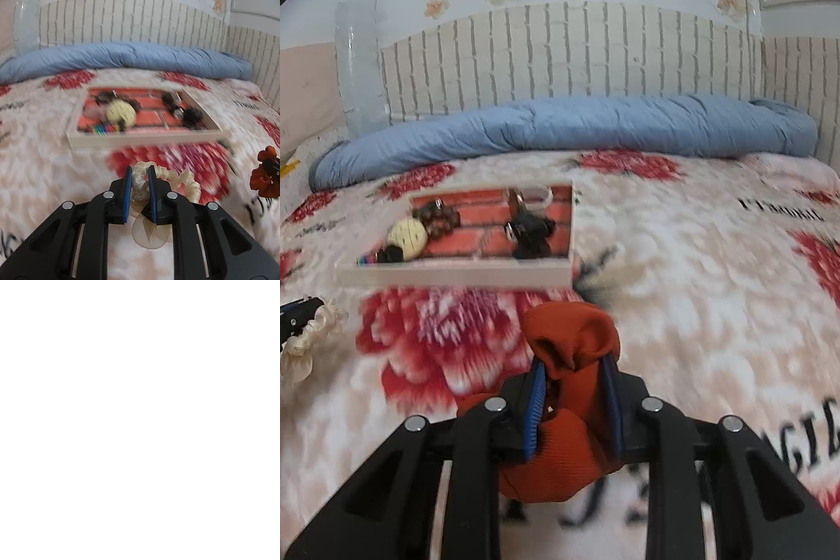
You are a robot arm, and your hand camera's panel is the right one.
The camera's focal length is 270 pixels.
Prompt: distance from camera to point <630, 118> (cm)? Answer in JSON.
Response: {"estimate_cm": 66.1}

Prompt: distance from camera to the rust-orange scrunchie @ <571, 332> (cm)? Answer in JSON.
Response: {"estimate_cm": 10.7}

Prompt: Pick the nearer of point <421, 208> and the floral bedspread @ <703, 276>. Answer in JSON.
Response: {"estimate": "floral bedspread @ <703, 276>"}

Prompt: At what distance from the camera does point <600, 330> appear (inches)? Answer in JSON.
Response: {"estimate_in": 4.4}

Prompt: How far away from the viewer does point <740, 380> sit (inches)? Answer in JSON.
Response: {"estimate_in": 6.8}

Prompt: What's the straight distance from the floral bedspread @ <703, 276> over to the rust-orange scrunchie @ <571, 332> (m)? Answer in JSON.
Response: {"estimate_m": 0.230}

